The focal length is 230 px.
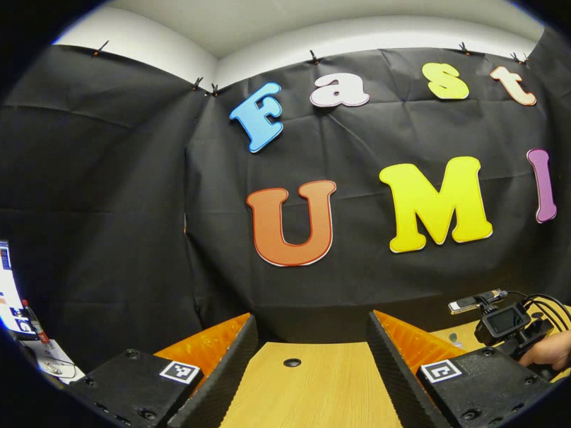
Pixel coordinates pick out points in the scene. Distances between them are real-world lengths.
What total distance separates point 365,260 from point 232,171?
56.1 centimetres

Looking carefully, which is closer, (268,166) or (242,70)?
(268,166)

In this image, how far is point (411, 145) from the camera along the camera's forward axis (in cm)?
61.0

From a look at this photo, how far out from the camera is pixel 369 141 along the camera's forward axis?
66.6 centimetres

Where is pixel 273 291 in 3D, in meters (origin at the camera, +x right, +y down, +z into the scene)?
(-0.042, 0.274, 0.670)

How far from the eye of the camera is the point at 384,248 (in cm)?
59.7

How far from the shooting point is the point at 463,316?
19.39 inches

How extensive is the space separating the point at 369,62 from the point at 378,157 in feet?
1.708

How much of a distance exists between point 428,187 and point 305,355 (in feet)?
2.300

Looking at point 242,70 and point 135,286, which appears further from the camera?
point 242,70

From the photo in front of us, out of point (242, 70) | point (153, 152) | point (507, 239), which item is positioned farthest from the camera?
point (242, 70)

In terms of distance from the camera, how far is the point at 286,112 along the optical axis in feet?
2.541

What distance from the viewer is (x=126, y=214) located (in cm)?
55.1

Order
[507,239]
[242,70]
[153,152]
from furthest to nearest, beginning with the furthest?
[242,70] → [153,152] → [507,239]

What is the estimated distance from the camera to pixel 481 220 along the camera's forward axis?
1.613 ft

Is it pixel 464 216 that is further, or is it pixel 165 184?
pixel 165 184

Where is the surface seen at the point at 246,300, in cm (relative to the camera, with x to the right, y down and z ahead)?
(-13.5, 31.6, 67.9)

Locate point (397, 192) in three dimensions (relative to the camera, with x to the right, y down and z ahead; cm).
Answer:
(32.7, -7.5, 60.4)

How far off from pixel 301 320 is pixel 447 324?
0.492 meters

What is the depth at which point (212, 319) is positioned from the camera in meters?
0.675

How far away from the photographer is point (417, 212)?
575 mm

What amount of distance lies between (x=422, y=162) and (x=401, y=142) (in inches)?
4.10

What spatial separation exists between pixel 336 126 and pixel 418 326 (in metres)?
0.808
